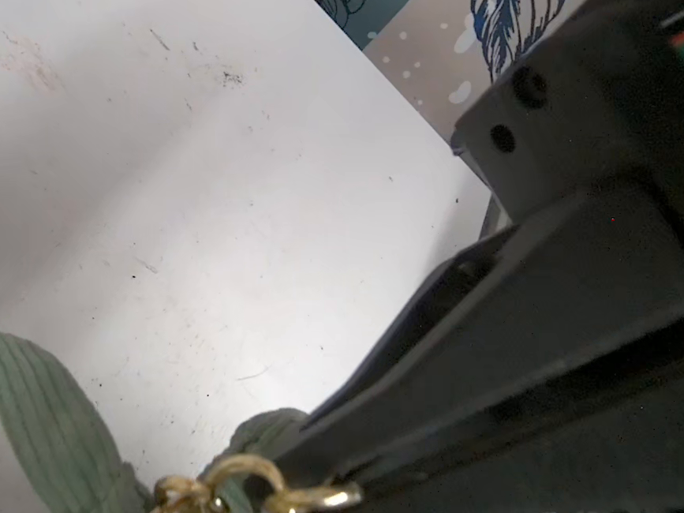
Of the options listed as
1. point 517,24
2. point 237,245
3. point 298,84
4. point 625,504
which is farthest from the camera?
point 517,24

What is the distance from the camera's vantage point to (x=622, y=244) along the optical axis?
0.317 ft

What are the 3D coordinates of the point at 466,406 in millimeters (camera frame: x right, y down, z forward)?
(19, 23, 97)

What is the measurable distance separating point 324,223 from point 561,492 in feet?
1.21

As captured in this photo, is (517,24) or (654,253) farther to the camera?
(517,24)

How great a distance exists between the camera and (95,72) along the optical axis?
354 millimetres

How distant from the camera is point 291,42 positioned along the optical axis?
53.1cm

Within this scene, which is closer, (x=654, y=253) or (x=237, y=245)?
(x=654, y=253)

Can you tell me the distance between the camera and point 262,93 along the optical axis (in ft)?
1.54

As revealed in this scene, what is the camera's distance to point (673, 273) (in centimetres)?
9.6

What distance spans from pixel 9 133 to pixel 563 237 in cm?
31.2

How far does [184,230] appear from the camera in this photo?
0.35 meters

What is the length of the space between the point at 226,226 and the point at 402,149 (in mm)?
257

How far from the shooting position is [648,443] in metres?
0.10

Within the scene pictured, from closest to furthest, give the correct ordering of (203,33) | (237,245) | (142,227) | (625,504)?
(625,504) < (142,227) < (237,245) < (203,33)

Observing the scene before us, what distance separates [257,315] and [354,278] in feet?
0.36

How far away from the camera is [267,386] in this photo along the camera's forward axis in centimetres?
34.8

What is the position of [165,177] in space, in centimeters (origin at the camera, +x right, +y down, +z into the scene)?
(-12.5, -5.3, 35.9)

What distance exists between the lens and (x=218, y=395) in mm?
320

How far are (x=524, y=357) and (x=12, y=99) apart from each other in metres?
0.33

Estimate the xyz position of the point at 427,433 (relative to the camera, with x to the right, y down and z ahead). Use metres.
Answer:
(0.013, 0.029, 0.098)

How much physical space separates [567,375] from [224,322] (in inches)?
10.22

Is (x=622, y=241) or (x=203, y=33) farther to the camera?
(x=203, y=33)
